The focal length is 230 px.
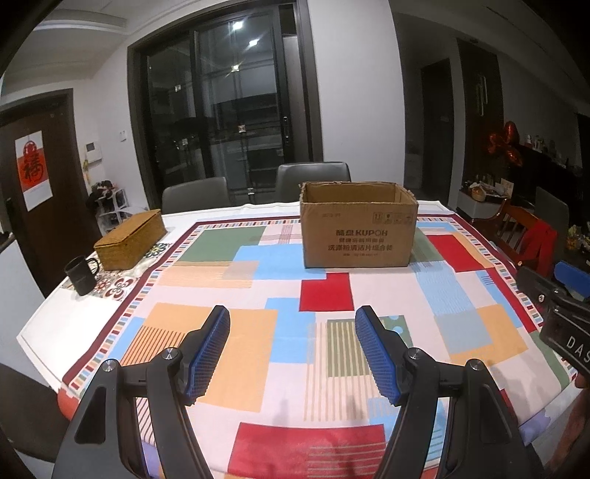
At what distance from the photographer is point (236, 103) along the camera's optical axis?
138.0 centimetres

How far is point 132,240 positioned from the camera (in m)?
0.55

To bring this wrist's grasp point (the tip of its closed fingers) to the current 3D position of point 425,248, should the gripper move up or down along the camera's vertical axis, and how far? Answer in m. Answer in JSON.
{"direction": "up", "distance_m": 0.040}

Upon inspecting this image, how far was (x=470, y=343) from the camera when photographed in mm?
256

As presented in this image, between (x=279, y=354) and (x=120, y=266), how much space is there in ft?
1.84

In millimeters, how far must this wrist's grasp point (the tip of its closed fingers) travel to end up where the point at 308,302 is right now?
271

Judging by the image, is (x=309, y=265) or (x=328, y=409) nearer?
(x=328, y=409)

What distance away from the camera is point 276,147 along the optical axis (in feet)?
5.06

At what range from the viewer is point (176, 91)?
4.405ft

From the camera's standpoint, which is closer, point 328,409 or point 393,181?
point 328,409

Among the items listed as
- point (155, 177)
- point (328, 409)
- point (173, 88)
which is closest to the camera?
point (328, 409)

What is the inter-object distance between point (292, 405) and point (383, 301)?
0.24 meters

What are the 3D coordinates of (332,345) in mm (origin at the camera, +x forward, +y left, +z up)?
(310, -60, -139)

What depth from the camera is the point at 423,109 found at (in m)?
2.61

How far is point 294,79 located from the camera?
1249mm

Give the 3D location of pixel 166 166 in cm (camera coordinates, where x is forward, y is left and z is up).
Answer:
(171.6, 113.6, 75.6)

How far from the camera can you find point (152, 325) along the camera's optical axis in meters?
0.36

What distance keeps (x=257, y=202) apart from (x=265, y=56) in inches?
46.49

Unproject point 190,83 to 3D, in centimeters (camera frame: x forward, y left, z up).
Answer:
(130.2, 80.5, 132.3)

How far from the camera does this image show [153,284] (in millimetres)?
471

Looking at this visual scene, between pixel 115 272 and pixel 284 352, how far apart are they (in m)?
0.58

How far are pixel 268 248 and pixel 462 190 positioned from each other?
2553mm

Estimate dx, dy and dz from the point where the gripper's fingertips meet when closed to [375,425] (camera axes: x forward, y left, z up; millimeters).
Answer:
(61, -96, -168)

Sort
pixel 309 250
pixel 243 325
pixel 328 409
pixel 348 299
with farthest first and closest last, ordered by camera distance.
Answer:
pixel 309 250 > pixel 348 299 > pixel 243 325 > pixel 328 409

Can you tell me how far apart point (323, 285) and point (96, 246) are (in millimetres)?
675

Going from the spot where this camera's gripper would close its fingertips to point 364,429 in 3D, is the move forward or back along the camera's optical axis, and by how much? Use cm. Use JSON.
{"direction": "forward", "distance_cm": 5.9}

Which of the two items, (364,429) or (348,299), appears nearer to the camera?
(364,429)
